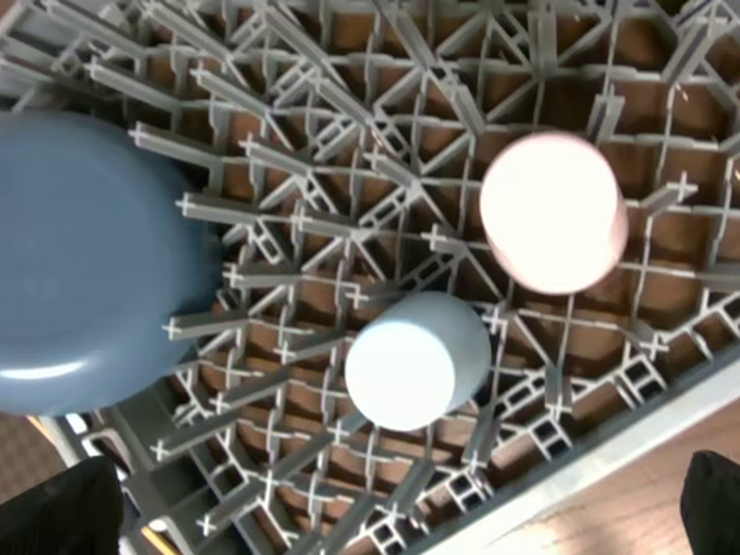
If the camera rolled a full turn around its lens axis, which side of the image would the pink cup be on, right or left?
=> Right.
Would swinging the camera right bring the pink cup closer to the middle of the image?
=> Yes.
